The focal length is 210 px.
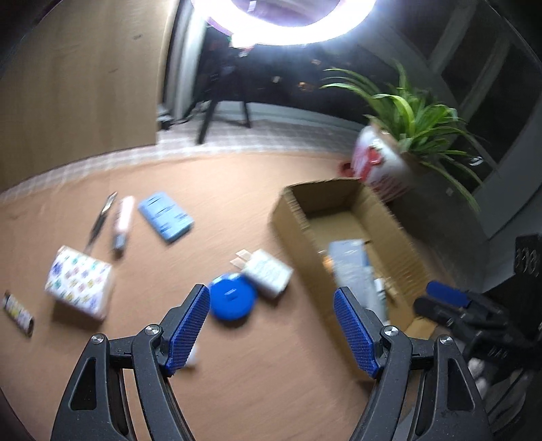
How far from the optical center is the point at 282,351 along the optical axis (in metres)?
0.20

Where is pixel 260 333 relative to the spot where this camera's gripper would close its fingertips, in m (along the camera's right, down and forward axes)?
(-0.012, 0.075, 0.074)

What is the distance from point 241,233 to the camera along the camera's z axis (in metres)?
0.27

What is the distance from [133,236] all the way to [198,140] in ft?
0.75

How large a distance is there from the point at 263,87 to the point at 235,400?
2.076 feet

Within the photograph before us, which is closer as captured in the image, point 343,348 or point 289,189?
point 343,348

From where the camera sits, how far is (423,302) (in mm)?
128

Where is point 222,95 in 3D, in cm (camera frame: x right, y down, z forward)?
(-9.2, -25.0, 32.1)

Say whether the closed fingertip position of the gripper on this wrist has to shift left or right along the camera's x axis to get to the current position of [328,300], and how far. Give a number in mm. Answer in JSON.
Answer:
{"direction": "right", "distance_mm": 60}

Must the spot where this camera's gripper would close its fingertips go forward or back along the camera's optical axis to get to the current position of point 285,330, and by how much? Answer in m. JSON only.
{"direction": "forward", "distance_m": 0.084}

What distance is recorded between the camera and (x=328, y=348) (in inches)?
8.40

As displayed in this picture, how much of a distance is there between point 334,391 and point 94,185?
17.11 inches

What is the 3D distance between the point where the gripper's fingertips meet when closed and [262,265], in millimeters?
97

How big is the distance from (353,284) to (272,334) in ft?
0.37

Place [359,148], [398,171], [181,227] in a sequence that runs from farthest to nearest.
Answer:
1. [359,148]
2. [398,171]
3. [181,227]

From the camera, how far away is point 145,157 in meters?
0.30

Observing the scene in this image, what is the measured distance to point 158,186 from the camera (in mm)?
270

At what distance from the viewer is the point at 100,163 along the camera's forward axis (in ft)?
0.85

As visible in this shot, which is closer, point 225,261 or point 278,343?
point 278,343

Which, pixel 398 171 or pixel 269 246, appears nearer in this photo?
pixel 269 246

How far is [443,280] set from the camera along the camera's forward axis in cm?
36.6

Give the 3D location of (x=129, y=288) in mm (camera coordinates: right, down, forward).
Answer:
(-154, 63, 183)

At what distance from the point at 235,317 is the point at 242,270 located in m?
0.05

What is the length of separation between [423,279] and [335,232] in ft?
0.54

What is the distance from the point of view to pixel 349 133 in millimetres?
647

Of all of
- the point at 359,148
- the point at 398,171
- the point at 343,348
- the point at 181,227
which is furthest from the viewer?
the point at 359,148

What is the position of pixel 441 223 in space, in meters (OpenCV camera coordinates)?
(0.566, -0.024, 0.530)
